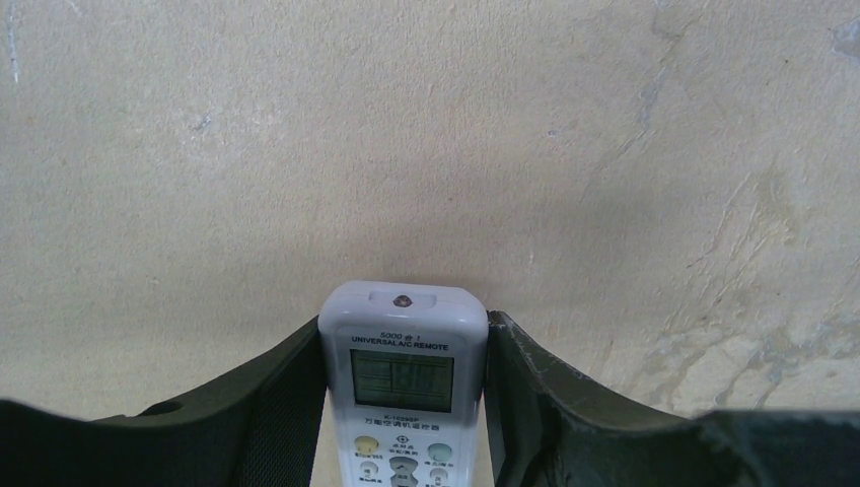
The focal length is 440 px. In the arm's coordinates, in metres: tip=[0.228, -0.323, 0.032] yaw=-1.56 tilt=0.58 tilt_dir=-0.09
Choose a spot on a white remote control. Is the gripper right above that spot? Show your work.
White remote control: pixel (403, 386)
Spot straight below the gripper: (413, 318)
Offset right in the picture ≈ -0.004 m
Offset up in the picture ≈ -0.012 m
Picture right, in the arm's axes = (cos(yaw), sin(yaw)) = (cos(-1.56), sin(-1.56)) = (0.011, -1.000)
Picture up, in the arm's axes = (-sin(yaw), cos(yaw)) = (1.000, 0.011)
Move = offset right · picture right + offset up · picture up = -0.004 · (0.011, -1.000) + (-0.012) · (1.000, 0.011) = (-0.012, 0.004) m
Target = tip + move = (0.228, -0.323) + (-0.012, 0.004) = (0.216, -0.319) m
Length of the move = √((-0.012)² + 0.004²) = 0.013 m
Lined up (within 0.02 m)? 0.013 < 0.02, so yes
